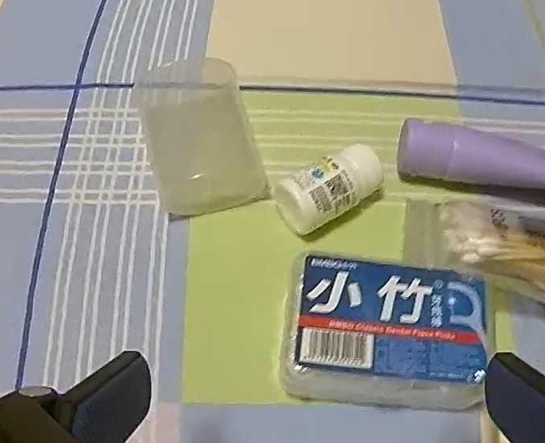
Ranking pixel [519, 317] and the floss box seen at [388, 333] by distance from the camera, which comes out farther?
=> Pixel [519, 317] is the more distant one.
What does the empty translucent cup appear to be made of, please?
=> It appears to be made of plastic.
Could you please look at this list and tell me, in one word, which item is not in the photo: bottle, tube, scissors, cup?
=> Scissors
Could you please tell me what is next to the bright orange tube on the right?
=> The tube on the right is actually purple rather than orange, and a clear bag of cotton swabs is next to it.
